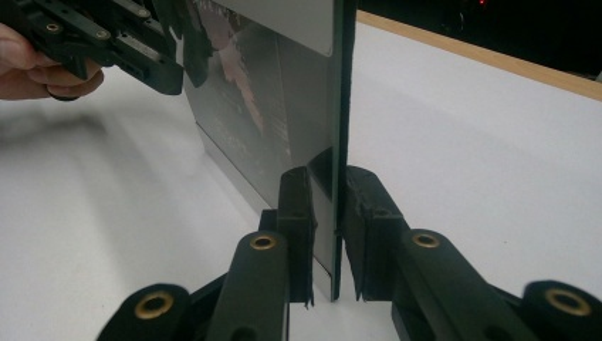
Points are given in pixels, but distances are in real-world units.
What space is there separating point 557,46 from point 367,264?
5.560ft

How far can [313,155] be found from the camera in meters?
0.090

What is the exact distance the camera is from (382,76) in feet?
1.104

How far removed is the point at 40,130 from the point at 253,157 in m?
0.236

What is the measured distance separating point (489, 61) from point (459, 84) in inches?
4.56

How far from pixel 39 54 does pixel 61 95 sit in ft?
0.180

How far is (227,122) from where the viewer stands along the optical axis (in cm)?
17.6

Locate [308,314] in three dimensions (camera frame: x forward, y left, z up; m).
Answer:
(0.153, -0.004, -0.072)

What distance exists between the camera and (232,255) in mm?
179

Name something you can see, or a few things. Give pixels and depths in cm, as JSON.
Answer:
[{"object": "panel", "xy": [284, 93], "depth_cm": 8.9}]

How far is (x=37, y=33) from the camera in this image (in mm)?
180

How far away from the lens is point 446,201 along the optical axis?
0.205m

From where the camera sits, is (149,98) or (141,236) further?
(149,98)

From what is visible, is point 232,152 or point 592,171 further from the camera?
point 592,171

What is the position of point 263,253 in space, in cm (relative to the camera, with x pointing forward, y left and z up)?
(6.5, 0.8, -1.8)

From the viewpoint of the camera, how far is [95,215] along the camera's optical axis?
201mm

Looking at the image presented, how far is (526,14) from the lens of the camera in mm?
1293

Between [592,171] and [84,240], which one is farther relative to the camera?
[592,171]
